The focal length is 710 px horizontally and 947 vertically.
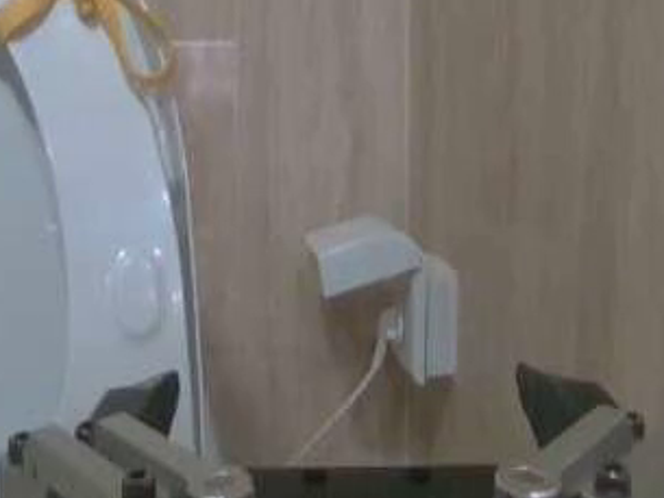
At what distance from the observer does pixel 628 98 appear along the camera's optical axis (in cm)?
49.7

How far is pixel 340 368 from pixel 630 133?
1.446 feet

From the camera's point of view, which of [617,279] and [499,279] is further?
[499,279]

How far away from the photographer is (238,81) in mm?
822

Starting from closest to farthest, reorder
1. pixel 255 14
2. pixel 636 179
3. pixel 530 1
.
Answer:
1. pixel 636 179
2. pixel 530 1
3. pixel 255 14

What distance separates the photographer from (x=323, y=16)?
84.2 centimetres

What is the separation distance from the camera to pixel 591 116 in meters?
0.54

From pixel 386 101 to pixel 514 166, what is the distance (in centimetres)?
23.9

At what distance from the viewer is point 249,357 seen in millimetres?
830

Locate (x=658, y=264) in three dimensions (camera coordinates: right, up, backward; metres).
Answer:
(0.217, -0.007, -0.473)

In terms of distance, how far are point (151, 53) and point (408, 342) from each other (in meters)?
0.39

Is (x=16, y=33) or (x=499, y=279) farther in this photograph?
(x=499, y=279)

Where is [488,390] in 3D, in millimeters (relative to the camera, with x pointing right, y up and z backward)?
(156, -104, -720)

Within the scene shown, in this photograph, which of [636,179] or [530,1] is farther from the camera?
[530,1]

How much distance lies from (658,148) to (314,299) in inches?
17.89

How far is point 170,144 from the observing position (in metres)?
0.52

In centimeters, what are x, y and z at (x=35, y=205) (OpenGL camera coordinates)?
(-23.1, 2.6, -54.8)

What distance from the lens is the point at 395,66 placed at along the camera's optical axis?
2.830 feet

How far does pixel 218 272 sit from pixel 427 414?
27.5 centimetres

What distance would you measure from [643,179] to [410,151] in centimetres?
40.3

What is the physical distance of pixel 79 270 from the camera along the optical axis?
0.48 metres

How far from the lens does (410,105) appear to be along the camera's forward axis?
2.837ft

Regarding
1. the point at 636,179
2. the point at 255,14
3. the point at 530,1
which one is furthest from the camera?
the point at 255,14
